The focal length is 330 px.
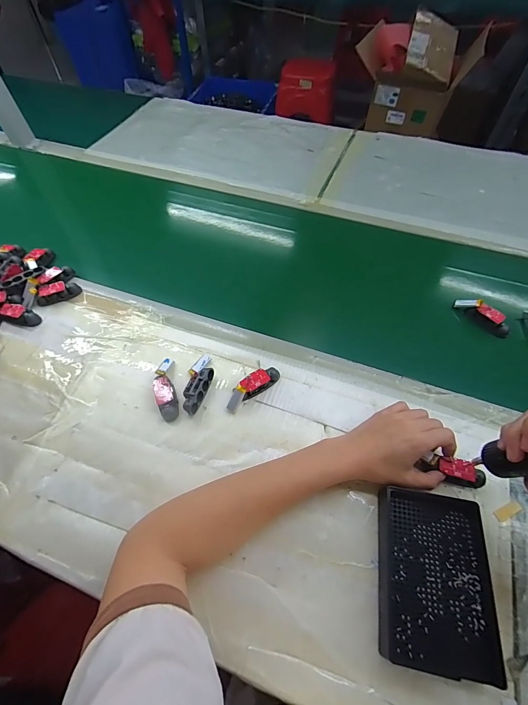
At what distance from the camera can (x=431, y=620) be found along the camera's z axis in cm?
28.2

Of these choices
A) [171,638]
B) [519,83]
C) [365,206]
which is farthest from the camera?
[519,83]

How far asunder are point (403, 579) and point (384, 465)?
0.10 m

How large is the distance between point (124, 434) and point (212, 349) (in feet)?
0.51

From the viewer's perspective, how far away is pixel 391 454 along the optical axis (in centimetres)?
33.0

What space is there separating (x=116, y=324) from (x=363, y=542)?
1.387ft

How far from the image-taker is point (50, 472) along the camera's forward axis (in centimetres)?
37.1

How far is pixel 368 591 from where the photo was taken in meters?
0.31

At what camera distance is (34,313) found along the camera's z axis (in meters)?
0.49

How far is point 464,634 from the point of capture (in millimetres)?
276

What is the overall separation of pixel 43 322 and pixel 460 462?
579mm

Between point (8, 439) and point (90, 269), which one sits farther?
point (90, 269)

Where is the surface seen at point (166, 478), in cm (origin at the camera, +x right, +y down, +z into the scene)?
(-10.9, 14.1, 36.4)

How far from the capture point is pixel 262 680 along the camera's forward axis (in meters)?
0.28

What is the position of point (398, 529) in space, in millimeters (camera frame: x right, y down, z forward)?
(132, 174, 320)

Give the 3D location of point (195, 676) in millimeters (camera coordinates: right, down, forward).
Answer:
(-42, 198, 199)

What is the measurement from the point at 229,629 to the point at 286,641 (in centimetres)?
5.2

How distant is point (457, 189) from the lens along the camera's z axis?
26.98 inches

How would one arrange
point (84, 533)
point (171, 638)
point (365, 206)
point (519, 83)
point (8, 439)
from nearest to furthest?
point (171, 638) → point (84, 533) → point (8, 439) → point (365, 206) → point (519, 83)

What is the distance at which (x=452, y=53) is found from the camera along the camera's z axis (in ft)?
5.19

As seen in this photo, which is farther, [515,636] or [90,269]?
[90,269]

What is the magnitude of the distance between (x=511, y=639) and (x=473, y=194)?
711mm
